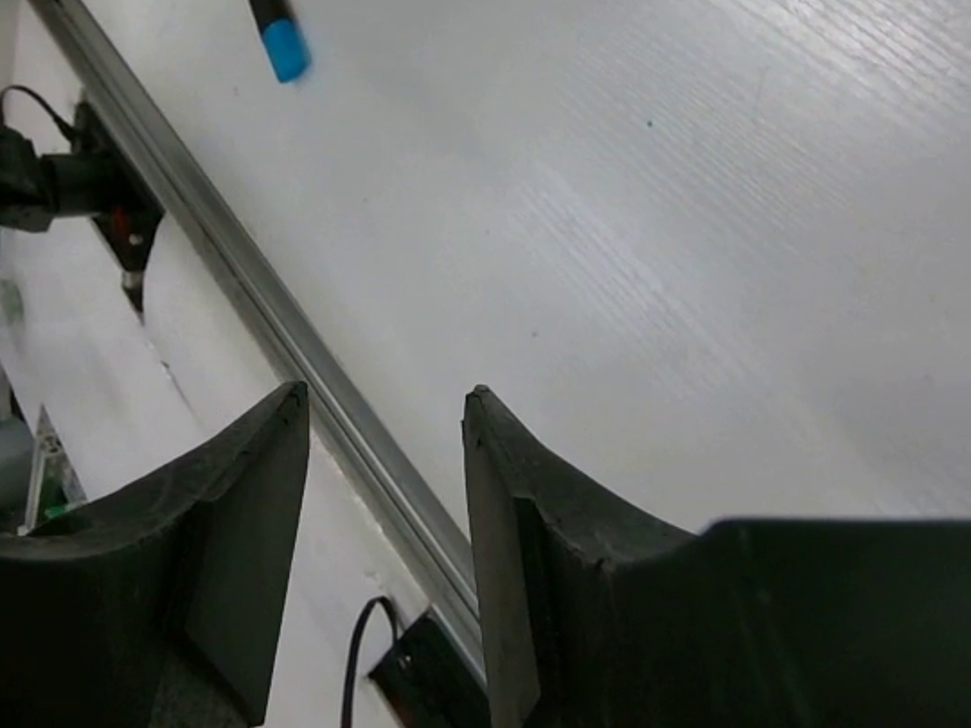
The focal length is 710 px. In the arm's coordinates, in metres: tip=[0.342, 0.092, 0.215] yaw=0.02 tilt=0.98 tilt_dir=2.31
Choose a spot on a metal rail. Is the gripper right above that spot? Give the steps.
Metal rail: pixel (254, 295)
Going straight down, the gripper lands at: (741, 287)
Gap right in the image: about -0.382 m
Gap up in the image: about -0.053 m
Image right, in the arm's axes = (cos(yaw), sin(yaw)) = (cos(0.02), sin(0.02)) = (1.000, 0.020)
Image up, in the arm's axes = (-sin(yaw), cos(yaw)) = (-0.020, 1.000)
Move = gap right * image right + gap up * image up = -0.382 * (1.000, 0.020) + (-0.053) * (-0.020, 1.000) = (-0.381, -0.061) m
Goal = tip + move = (0.342, 0.092) + (-0.381, -0.061) = (-0.039, 0.031) m
Distance to move = sqrt((-0.381)^2 + (-0.061)^2) = 0.386 m
Lined up (within 0.02 m)? 0.386 >= 0.02, so no
